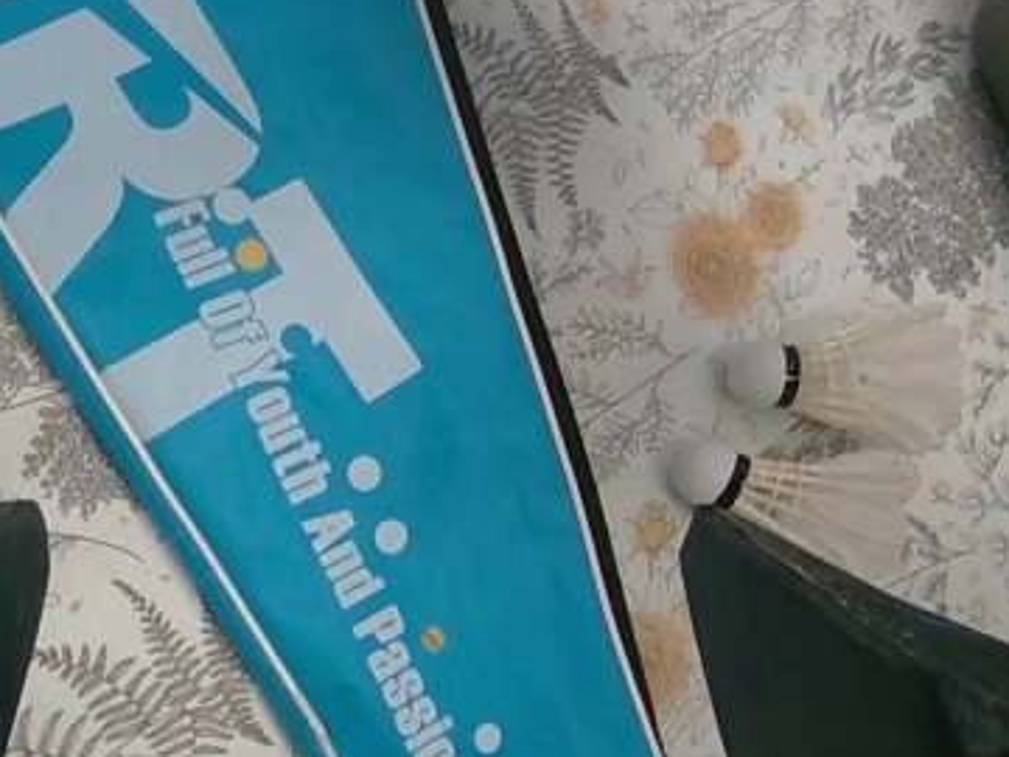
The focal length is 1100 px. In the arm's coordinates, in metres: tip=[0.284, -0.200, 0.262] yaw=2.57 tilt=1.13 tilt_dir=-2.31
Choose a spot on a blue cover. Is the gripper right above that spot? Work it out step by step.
Blue cover: pixel (152, 37)
Where the gripper would land: (130, 597)
Error right in the image ≈ -0.005 m
Error up in the image ≈ 0.195 m
Image right, in the arm's axes = (cos(yaw), sin(yaw)) = (cos(2.57), sin(2.57)) = (-0.841, 0.541)
Image up, in the arm's axes = (-sin(yaw), cos(yaw)) = (-0.541, -0.841)
Move = error right * image right + error up * image up = -0.005 * (-0.841, 0.541) + 0.195 * (-0.541, -0.841) = (-0.101, -0.167) m
Target = tip + move = (0.284, -0.200) + (-0.101, -0.167) = (0.183, -0.367) m
Distance to move = sqrt((-0.101)^2 + (-0.167)^2) = 0.195 m
Lined up (within 0.02 m)? 0.195 >= 0.02, so no
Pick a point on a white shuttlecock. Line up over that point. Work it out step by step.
White shuttlecock: pixel (836, 506)
Where the gripper would land: (130, 597)
Error right in the image ≈ 0.264 m
Error up in the image ≈ 0.038 m
Image right, in the arm's axes = (cos(yaw), sin(yaw)) = (cos(2.57), sin(2.57)) = (-0.841, 0.541)
Image up, in the arm's axes = (-sin(yaw), cos(yaw)) = (-0.541, -0.841)
Move = error right * image right + error up * image up = 0.264 * (-0.841, 0.541) + 0.038 * (-0.541, -0.841) = (-0.243, 0.111) m
Target = tip + move = (0.284, -0.200) + (-0.243, 0.111) = (0.041, -0.089) m
Distance to move = sqrt((-0.243)^2 + 0.111^2) = 0.267 m
Lined up to begin with (within 0.02 m)? 0.267 >= 0.02, so no
